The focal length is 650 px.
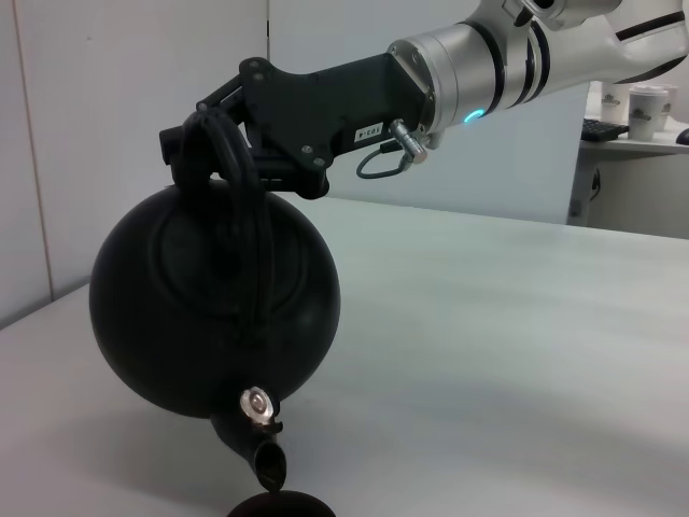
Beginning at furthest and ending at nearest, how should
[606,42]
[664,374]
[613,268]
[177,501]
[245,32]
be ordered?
[245,32] → [613,268] → [664,374] → [606,42] → [177,501]

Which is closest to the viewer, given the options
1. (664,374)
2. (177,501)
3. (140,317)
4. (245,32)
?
(140,317)

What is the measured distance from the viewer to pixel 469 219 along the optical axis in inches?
31.99

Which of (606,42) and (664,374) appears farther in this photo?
(664,374)

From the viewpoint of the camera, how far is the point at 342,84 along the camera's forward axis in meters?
0.351

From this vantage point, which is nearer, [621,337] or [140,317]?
[140,317]

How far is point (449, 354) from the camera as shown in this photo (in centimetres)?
48.8

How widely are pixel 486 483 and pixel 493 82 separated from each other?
0.222 meters

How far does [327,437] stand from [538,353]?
190mm

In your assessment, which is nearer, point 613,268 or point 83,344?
point 83,344

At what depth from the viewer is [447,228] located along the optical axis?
77.3cm

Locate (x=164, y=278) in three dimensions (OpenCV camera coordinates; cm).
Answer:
(-7.9, 0.8, 30.2)

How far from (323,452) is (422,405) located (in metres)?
0.080

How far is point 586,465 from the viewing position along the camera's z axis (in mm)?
372

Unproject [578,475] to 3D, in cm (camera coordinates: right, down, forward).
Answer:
(13.3, 11.8, 36.4)

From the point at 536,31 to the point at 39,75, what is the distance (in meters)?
0.375

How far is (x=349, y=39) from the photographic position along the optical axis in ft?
2.736

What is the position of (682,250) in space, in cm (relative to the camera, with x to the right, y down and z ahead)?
(37.3, -1.1, 71.6)

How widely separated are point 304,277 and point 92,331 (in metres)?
0.260

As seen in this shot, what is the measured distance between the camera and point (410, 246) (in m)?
0.717

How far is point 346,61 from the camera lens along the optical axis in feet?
2.770

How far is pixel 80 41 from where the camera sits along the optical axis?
1.810ft

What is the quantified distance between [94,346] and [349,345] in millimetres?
190
